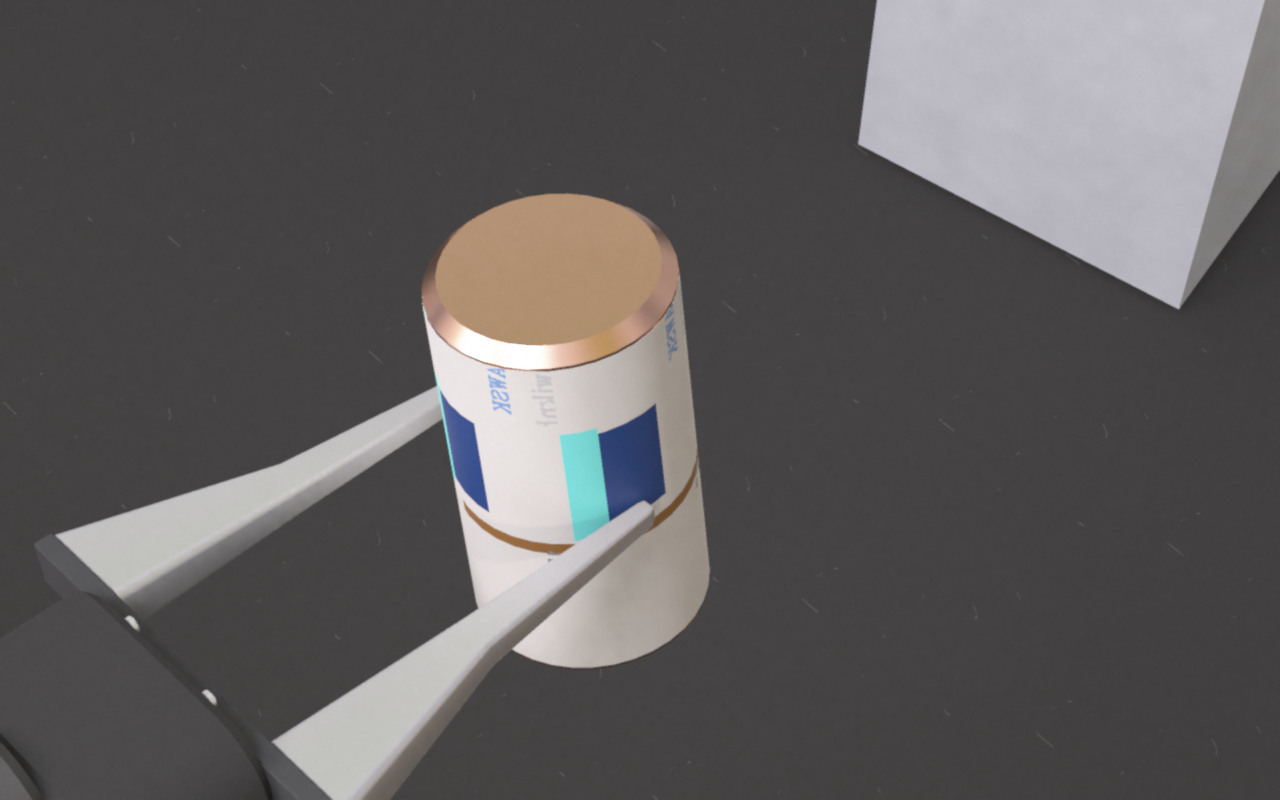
Q: How far back from the lens is the can at [571, 416]? In cm, please.
A: 78
Q: How far back from the lens is the point at [503, 16]? In cm, please.
A: 208
Q: How far back from the lens is the point at [29, 228]? In cm, please.
A: 196
Q: How far back from the lens is the point at [572, 679]? In cm, please.
A: 178
